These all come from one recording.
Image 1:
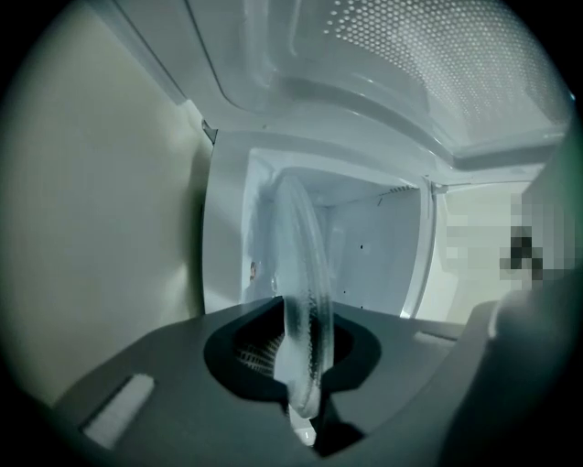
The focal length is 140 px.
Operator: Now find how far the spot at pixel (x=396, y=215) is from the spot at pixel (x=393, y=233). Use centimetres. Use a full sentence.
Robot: The segment joining the spot at pixel (x=393, y=233) and the spot at pixel (x=396, y=215) has a length of 2.6 cm.
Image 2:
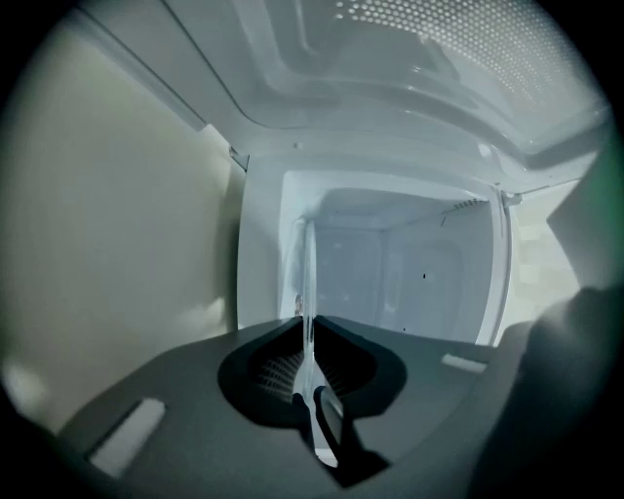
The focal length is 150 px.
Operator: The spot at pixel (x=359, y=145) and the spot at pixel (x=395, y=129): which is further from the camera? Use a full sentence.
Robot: Depth comparison of the spot at pixel (x=359, y=145) and the spot at pixel (x=395, y=129): the farther is the spot at pixel (x=359, y=145).
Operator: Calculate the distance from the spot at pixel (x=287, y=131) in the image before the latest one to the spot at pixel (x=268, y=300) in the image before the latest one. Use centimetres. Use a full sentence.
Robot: Measured in 3D, the distance from the spot at pixel (x=287, y=131) in the image before the latest one to the spot at pixel (x=268, y=300) in the image before the latest one is 13.5 cm.
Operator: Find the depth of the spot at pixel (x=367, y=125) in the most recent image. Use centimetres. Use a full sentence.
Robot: The spot at pixel (x=367, y=125) in the most recent image has a depth from the camera of 7.1 cm.
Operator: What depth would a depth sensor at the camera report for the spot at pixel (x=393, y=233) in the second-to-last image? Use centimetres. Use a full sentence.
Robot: The spot at pixel (x=393, y=233) in the second-to-last image has a depth from the camera of 16.7 cm.
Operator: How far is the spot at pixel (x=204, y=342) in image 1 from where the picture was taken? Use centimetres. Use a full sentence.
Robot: In camera coordinates, the spot at pixel (x=204, y=342) in image 1 has a depth of 4.6 cm.
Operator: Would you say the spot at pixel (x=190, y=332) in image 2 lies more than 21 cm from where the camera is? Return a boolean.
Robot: False
